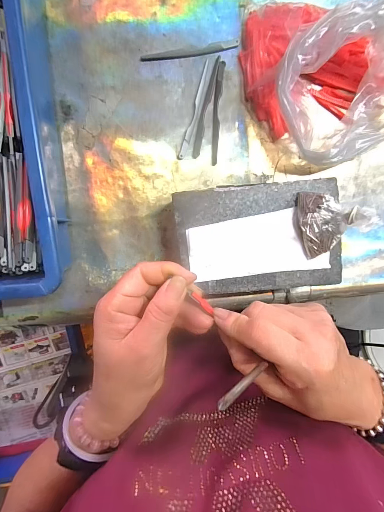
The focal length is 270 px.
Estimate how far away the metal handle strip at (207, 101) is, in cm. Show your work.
Edges: (217, 57), (194, 159)
Real span ≈ 11.3 cm
Span in pixels = √((217 − 194)² + (159 − 57)²) = 105 px
Distance = focal length × real span / span in pixels = 270 × 11.3 / 105 = 29.1 cm
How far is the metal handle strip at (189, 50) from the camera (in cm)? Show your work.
Edges: (140, 60), (239, 44)
Real span ≈ 10.5 cm
Span in pixels = √((239 − 140)² + (60 − 44)²) = 100 px
Distance = focal length × real span / span in pixels = 270 × 10.5 / 100 = 28.4 cm
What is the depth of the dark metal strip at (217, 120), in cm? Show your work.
Edges: (221, 60), (212, 165)
Real span ≈ 11.3 cm
Span in pixels = √((221 − 212)² + (165 − 60)²) = 105 px
Distance = focal length × real span / span in pixels = 270 × 11.3 / 105 = 29.1 cm
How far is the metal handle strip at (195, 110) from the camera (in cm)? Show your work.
Edges: (208, 60), (180, 160)
Real span ≈ 11.1 cm
Span in pixels = √((208 − 180)² + (160 − 60)²) = 104 px
Distance = focal length × real span / span in pixels = 270 × 11.1 / 104 = 28.8 cm
